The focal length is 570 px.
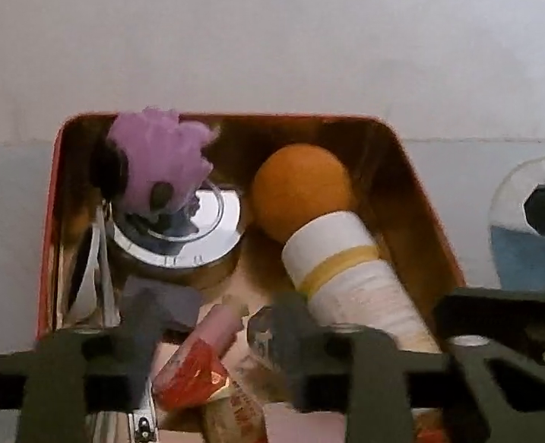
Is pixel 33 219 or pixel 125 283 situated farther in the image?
pixel 33 219

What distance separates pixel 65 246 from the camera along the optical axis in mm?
274

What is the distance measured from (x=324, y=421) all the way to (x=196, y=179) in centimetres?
12.6

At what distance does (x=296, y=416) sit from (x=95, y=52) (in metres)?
0.31

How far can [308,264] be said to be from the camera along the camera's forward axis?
0.26m

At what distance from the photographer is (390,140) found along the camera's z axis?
1.023 feet

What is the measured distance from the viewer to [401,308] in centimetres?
24.8

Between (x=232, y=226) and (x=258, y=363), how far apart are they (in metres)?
0.07

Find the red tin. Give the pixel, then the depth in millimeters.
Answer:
(423, 210), 285 millimeters

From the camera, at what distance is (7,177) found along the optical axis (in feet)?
1.04

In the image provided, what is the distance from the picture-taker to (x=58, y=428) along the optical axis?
2.68 inches

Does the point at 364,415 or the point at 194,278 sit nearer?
the point at 364,415

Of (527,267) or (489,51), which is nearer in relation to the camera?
(527,267)

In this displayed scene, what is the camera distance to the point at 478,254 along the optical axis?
353 mm

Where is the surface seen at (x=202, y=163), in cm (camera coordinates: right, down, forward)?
(-3.3, -2.7, 26.6)

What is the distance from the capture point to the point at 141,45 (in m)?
0.42

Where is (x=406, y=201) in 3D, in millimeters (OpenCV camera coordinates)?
(72, -10, 302)

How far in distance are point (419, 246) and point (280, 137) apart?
0.10 meters
